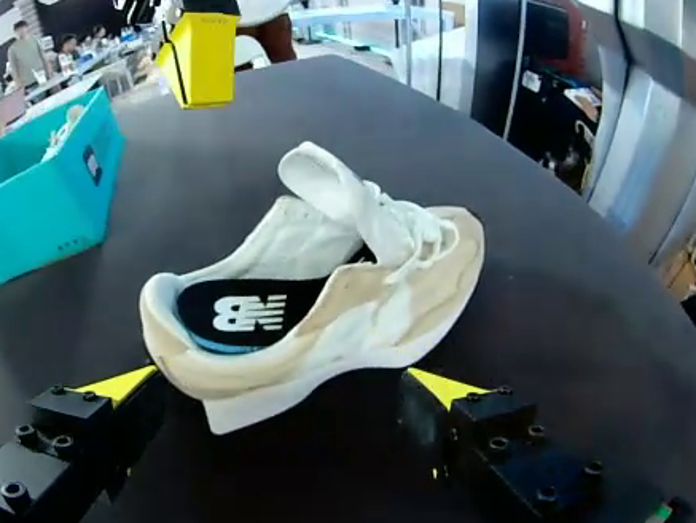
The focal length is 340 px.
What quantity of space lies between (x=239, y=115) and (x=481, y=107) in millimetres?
1781

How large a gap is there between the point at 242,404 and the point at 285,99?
24.67 inches

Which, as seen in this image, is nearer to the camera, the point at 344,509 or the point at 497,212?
the point at 344,509

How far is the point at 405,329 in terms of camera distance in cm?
23.0

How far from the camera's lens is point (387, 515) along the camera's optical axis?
180mm

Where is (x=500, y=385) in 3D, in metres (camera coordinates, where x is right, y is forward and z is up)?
(0.129, 0.244, -0.100)

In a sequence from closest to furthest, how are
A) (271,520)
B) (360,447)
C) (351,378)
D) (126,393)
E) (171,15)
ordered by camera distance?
(126,393), (171,15), (271,520), (360,447), (351,378)

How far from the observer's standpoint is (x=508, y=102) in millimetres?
1846

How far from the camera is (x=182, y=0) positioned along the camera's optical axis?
3.55 inches

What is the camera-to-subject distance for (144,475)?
18.2cm

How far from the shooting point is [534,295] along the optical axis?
30.2 centimetres

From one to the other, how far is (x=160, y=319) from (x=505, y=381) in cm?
25.6

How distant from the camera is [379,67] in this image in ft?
10.35

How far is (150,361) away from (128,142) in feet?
1.78

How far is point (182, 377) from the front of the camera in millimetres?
165

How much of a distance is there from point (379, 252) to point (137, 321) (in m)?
0.24

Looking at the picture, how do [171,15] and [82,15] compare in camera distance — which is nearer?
[171,15]

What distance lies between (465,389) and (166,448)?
0.748 feet

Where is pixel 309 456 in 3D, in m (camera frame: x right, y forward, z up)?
(-0.021, 0.209, -0.138)

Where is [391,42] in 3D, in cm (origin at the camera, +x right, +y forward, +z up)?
(64.6, 347.6, 262.8)

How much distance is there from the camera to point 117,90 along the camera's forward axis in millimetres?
1755

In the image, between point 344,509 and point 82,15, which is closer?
point 344,509

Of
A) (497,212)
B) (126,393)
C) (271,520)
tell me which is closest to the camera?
(126,393)
